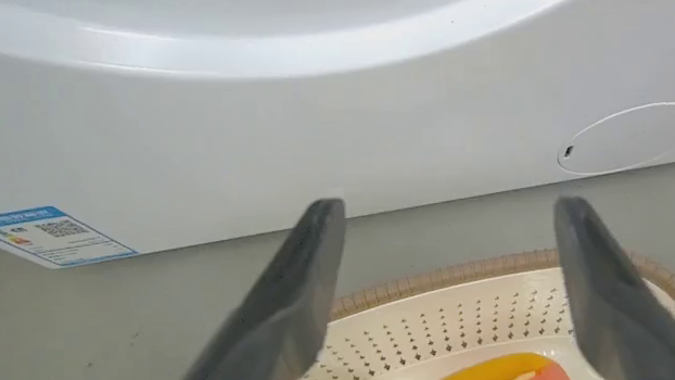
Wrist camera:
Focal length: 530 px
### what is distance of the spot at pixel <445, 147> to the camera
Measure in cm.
~37.3cm

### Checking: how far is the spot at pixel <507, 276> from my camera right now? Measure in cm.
~30.7cm

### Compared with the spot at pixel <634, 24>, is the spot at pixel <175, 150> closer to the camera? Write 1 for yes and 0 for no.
0

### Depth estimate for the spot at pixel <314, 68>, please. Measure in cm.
~29.3cm

